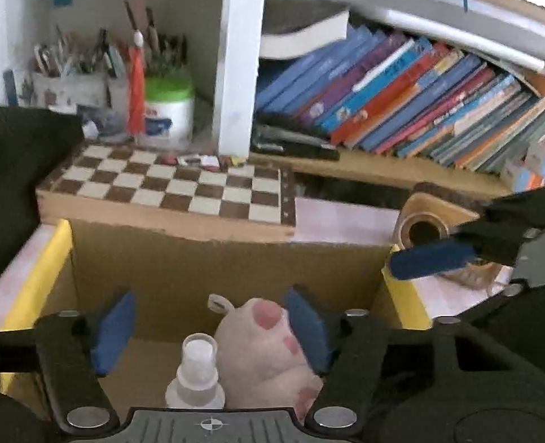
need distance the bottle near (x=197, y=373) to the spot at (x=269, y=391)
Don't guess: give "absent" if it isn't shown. That's roughly 70 mm.
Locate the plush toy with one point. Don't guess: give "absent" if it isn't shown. (x=266, y=353)
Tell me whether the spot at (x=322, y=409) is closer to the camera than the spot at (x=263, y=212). yes
